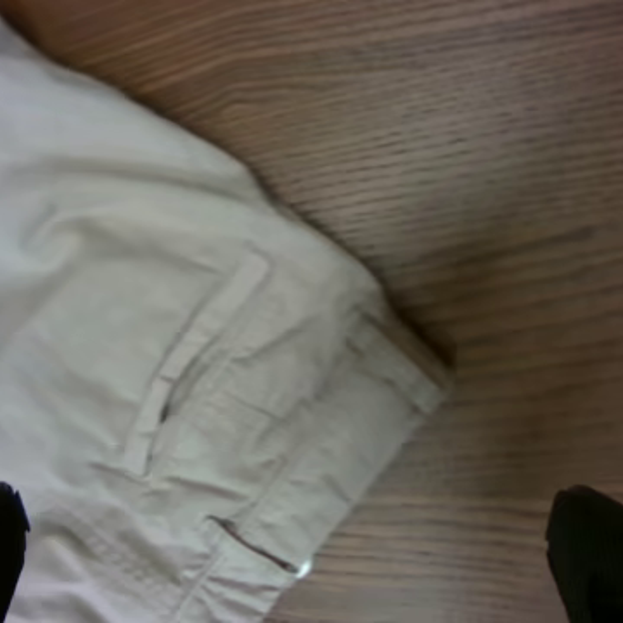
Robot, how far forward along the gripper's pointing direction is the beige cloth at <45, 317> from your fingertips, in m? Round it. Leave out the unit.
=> 0.21
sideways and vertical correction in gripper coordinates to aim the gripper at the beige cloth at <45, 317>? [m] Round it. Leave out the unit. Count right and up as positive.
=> -0.13, -0.06
